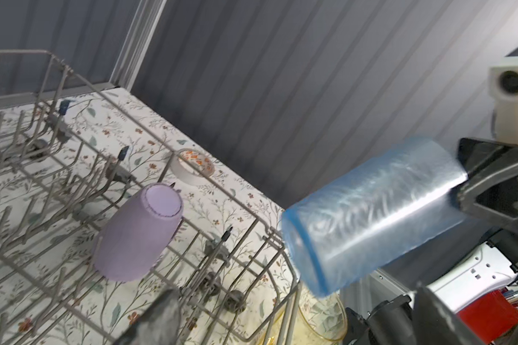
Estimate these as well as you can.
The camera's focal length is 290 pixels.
Suppose the picture were reflected as in a mirror. Where would the gripper sit relative to the lavender cup, right or left?
[A] right
[B] left
[B]
Which side of centre would the lavender cup appear on in a copy of this photo wrongly mirrored left-to-right once, left or right?
[A] left
[B] right
[B]
To slide the dish rack at column 15, row 249 to the horizontal centre of the photo, which way should it move, left or right?
[A] left
[B] right
[B]
